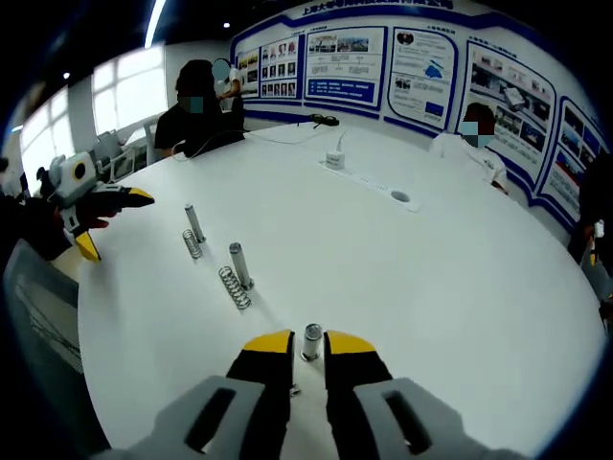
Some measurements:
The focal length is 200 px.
Question: Tell me how far into the scene the end pin at [313, 339] sits, measured from the camera.
Answer: 0.117 m

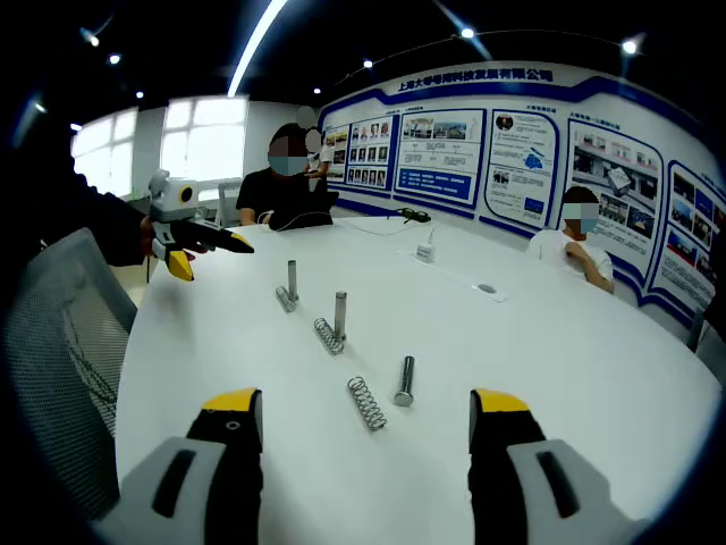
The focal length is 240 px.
Question: Tell me how far into the scene pixel [346, 198] sits, measured from the camera.
Answer: 3.849 m

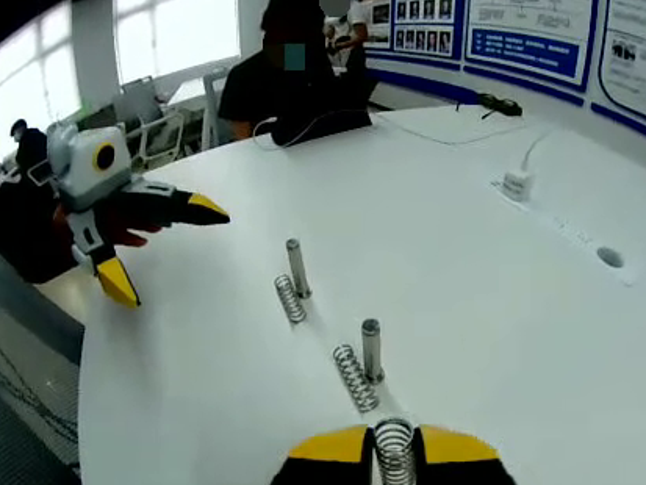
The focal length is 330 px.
Question: Tell me how far into the scene pixel [279, 163] sits, measured from the camera.
Answer: 0.584 m

